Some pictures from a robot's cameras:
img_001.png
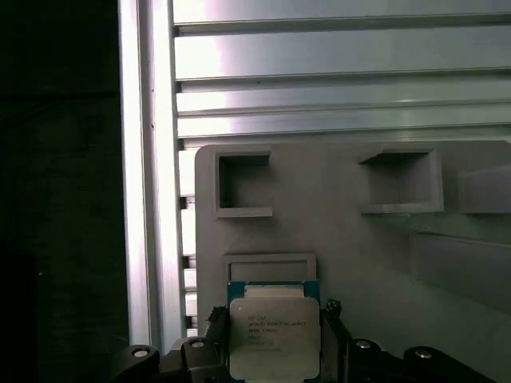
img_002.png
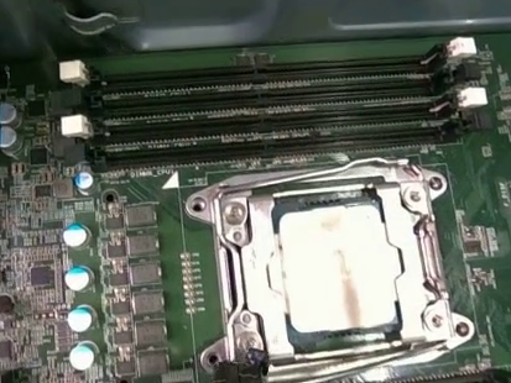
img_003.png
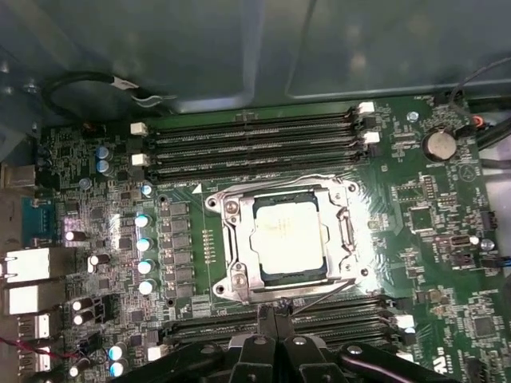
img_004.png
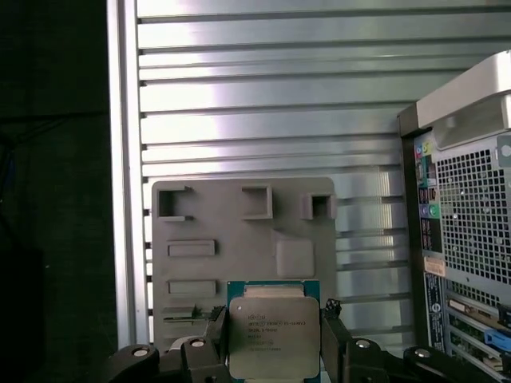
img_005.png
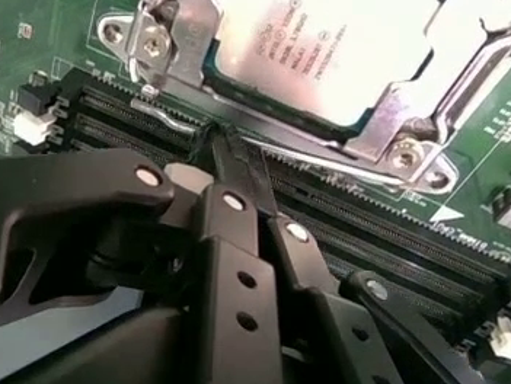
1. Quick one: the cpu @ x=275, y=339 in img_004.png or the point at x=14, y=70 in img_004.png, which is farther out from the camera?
The point at x=14, y=70 in img_004.png.
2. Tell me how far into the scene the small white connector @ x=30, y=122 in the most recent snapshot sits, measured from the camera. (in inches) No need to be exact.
The depth is 6 inches.
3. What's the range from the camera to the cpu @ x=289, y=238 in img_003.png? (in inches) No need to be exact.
It's about 8 inches away.
